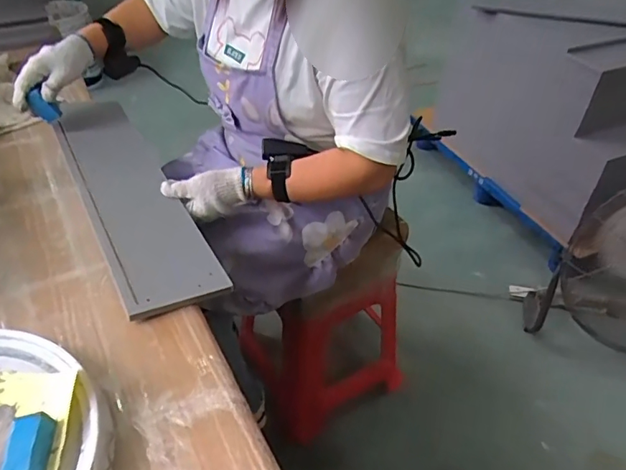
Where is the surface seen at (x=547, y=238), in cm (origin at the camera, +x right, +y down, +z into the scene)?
(92.1, 1.6, 202.1)

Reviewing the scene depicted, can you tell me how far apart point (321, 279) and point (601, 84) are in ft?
4.04

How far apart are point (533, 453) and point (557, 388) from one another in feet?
0.81

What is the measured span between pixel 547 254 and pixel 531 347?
504 mm

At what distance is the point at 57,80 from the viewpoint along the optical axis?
0.87 metres

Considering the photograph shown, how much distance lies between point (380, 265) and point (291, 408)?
48.2 cm

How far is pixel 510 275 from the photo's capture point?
1.91 m

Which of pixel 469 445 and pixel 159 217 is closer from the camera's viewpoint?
pixel 159 217

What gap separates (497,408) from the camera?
1.47m

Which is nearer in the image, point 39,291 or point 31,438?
point 31,438

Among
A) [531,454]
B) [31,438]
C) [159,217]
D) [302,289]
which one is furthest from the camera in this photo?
[531,454]

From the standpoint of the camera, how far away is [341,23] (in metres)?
0.93

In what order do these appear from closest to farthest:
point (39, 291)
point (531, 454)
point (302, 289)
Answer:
point (39, 291), point (302, 289), point (531, 454)

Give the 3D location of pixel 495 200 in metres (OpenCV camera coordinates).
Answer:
(0.777, -0.145, 2.189)

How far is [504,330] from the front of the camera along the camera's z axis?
5.679ft

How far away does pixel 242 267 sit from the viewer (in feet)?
2.83

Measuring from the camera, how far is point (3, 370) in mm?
537

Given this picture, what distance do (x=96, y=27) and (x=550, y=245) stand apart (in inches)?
69.81

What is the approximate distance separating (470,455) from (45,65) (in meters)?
1.32

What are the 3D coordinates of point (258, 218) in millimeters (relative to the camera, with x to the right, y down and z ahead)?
(-91, -27, 862)

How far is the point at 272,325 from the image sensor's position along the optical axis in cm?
168.8

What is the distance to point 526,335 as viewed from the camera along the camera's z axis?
5.573ft

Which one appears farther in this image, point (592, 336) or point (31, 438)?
point (592, 336)
